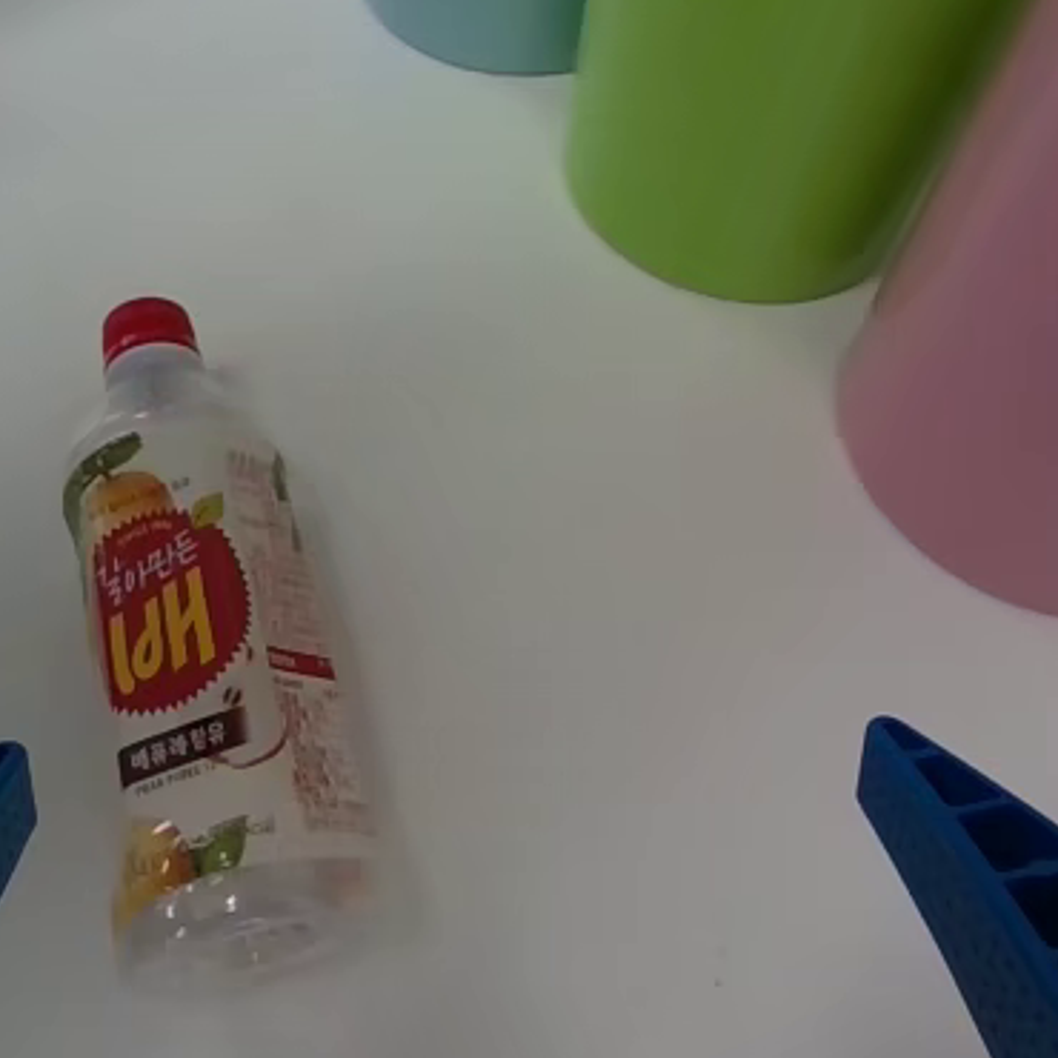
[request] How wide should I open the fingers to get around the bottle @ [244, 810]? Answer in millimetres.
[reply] About 64 millimetres.
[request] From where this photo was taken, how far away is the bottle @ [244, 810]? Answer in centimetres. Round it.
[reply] About 26 centimetres from the camera.
